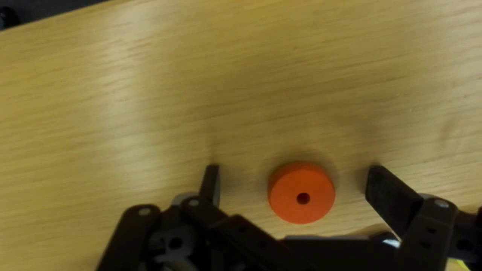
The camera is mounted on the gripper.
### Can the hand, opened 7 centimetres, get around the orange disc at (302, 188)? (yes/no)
Yes

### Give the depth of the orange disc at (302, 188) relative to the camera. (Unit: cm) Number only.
15.0

